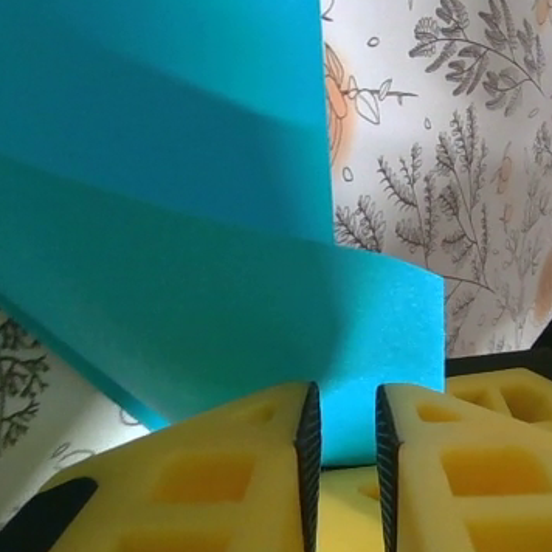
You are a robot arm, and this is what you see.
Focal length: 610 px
> Tell me the sideways distance I'd have to cover to line up with the paper at pixel [100, 126]. Answer in inches. Digits only. Count left as positive.
1.3
> How much reach is still needed along the approach axis to get level with the paper at pixel [100, 126] (inches)? Digits only.
0.3
